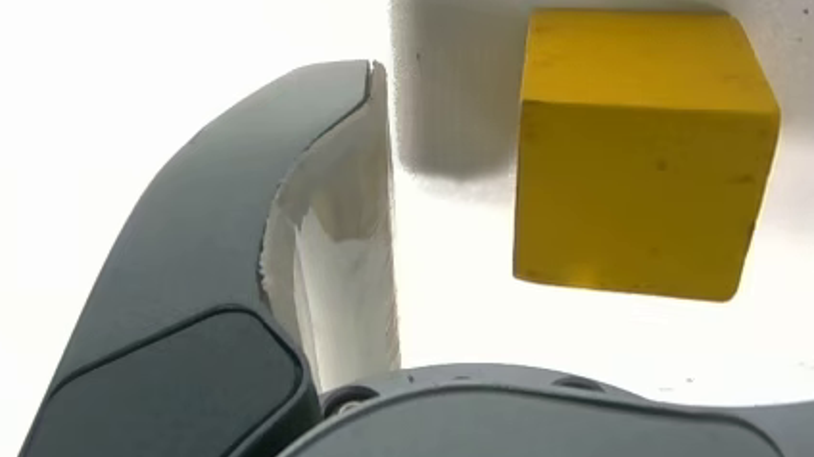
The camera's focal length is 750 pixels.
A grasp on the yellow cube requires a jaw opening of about 1.4 inches.
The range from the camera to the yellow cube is 4.3 inches.
